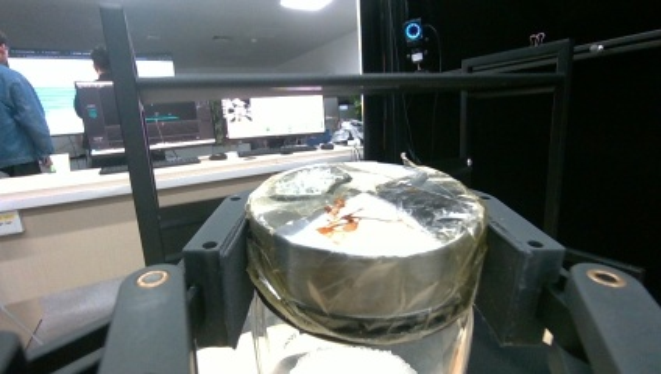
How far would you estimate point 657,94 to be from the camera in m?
0.748

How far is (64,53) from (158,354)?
17.094 ft

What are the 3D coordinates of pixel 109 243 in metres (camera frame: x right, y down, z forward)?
(-0.876, 0.223, 1.342)

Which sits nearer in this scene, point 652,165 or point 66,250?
point 652,165

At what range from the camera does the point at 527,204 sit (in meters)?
1.076

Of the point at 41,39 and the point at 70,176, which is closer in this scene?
the point at 70,176

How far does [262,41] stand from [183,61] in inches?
49.62

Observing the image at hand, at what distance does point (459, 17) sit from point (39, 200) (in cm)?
160.4

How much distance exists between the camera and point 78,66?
4.006 m

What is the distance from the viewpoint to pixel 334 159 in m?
1.731

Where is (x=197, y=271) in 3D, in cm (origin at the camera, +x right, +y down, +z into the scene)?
(-2.8, 1.8, 7.1)

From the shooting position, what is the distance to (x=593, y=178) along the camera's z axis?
0.887 m

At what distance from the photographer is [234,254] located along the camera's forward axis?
0.075 m

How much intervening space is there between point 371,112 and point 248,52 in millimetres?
4338

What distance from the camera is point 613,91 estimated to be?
0.814 meters

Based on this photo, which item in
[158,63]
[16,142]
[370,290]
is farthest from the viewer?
[158,63]

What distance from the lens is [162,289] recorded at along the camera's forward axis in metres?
0.063

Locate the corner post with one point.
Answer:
[133,141]
